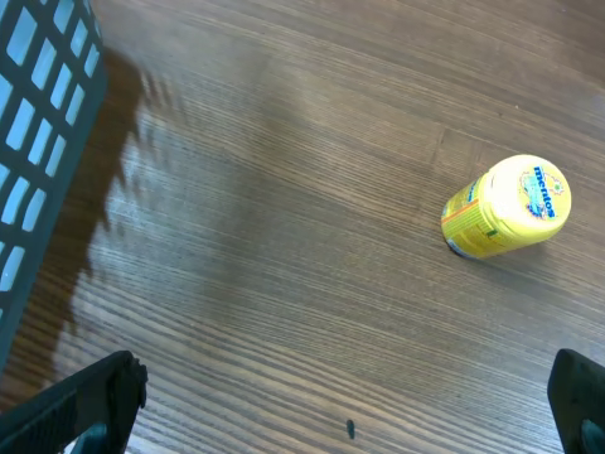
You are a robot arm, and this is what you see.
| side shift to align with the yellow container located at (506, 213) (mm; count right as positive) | +98 |
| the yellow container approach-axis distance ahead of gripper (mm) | 157 |
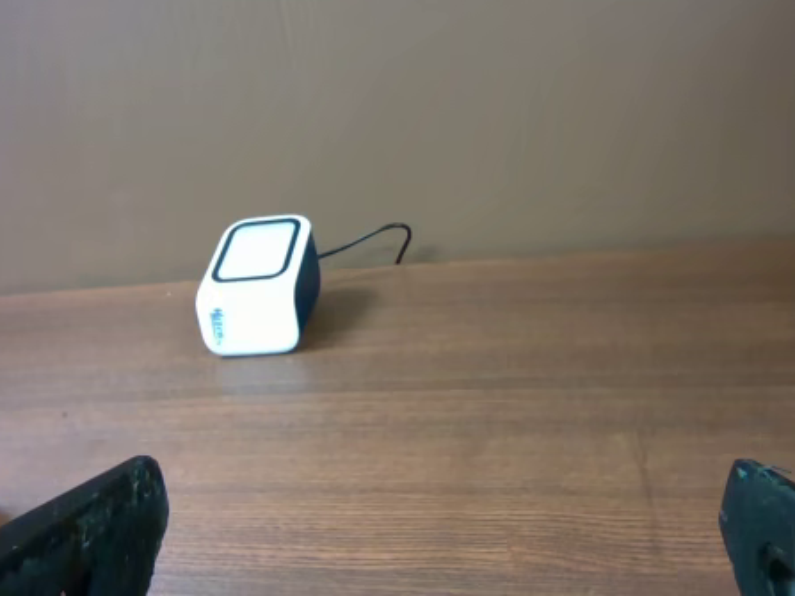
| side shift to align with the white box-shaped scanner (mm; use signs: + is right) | -160 |
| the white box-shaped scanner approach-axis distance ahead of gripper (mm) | 364 |
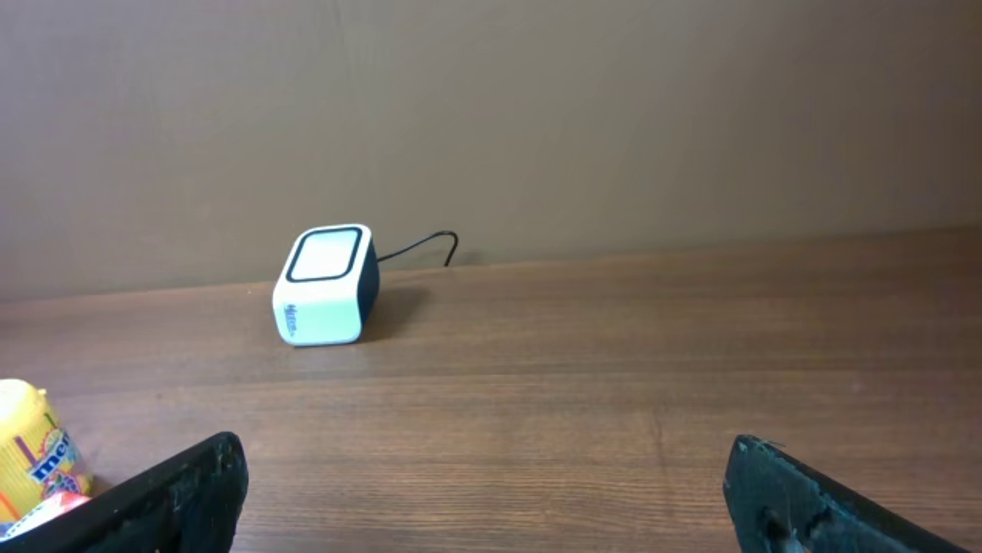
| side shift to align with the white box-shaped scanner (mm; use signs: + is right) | -160 |
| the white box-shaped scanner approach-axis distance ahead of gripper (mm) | 364 |
